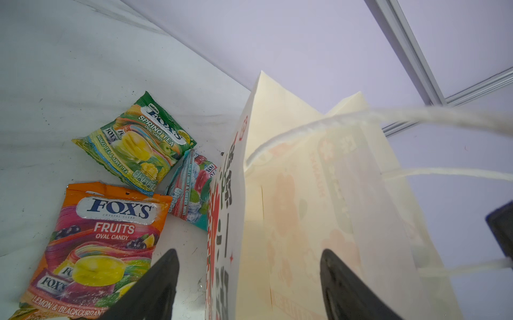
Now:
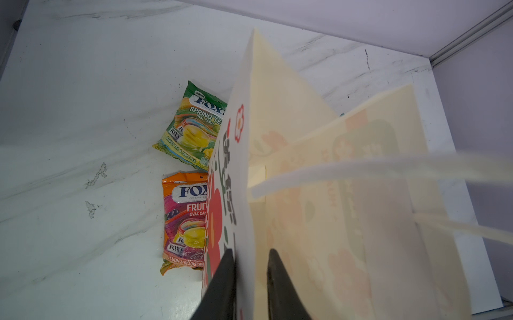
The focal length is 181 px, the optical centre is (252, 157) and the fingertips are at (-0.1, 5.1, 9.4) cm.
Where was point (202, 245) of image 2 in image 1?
[100, 281]
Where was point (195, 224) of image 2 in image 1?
[101, 250]
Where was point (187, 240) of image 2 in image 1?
[80, 272]
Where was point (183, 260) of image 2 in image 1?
[60, 305]
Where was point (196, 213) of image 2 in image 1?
[106, 235]
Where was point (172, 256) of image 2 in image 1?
[42, 297]
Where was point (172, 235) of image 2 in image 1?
[54, 263]
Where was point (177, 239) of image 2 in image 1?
[61, 270]
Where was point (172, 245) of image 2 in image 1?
[49, 278]
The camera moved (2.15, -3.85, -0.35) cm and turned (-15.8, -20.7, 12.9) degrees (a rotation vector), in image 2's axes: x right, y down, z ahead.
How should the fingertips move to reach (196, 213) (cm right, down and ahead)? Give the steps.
Match in image 1: (106, 235)
Lens distortion: small
With the camera's turn undone = (106, 235) rotated by (15.8, 20.7, -12.9) degrees = (209, 190)
Disparity in y = 190 - 213 = -23 px
Pixels from centre = 190 - 157 = 33 px
Depth = (focal length * move down - pixels from centre * move ahead) / disparity = (181 * (-3.85) - 33 * (-0.35)) / (-23) = (-696.85 - (-11.55)) / (-23) = -685.3 / (-23) = 29.8 cm
Right of the camera: about -9.2 cm
Down from the camera: about 8.6 cm
Offset = (right, down, depth) - fingertips = (-9.2, 8.6, 29.8) - (-0.1, 5.1, 9.4) = (-9.1, 3.5, 20.4) cm
Would the fingertips close on that exact spot? no
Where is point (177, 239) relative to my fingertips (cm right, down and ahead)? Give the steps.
Match in image 1: (61, 270)
Lens distortion: small
With the camera's turn undone = (61, 270) rotated by (15.8, 20.7, -12.9) degrees = (191, 215)
Disparity in y = 215 - 239 = -24 px
Pixels from centre = 215 - 157 = 58 px
Depth = (focal length * move down - pixels from centre * move ahead) / disparity = (181 * (-3.85) - 58 * (-0.35)) / (-24) = (-696.85 - (-20.3)) / (-24) = -676.55 / (-24) = 28.2 cm
Right of the camera: about -11.7 cm
Down from the camera: about 12.0 cm
Offset = (right, down, depth) - fingertips = (-11.7, 12.0, 28.2) - (-0.1, 5.1, 9.4) = (-11.6, 6.9, 18.8) cm
Would the fingertips close on that exact spot? no
